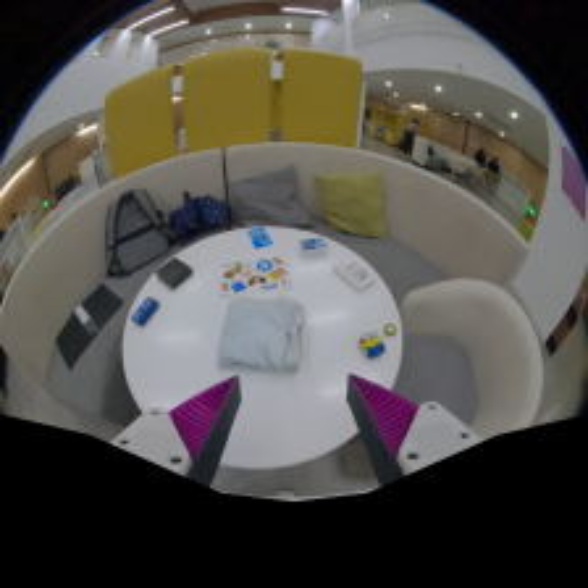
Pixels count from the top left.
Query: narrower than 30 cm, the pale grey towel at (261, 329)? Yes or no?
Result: yes
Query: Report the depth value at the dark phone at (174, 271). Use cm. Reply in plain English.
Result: The dark phone at (174, 271) lies at roughly 67.9 cm from the camera.
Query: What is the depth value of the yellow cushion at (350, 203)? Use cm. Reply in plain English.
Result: The yellow cushion at (350, 203) has a depth from the camera of 125.0 cm.
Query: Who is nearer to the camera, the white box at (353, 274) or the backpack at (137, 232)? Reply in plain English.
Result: Checking the white box at (353, 274) against the backpack at (137, 232), the one with less depth is the white box.
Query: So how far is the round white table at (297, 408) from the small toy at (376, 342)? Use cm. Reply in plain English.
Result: A straight line from the round white table at (297, 408) to the small toy at (376, 342) would be 24.1 cm long.
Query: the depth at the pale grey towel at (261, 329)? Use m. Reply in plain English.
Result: The range from the camera to the pale grey towel at (261, 329) is 0.554 m.
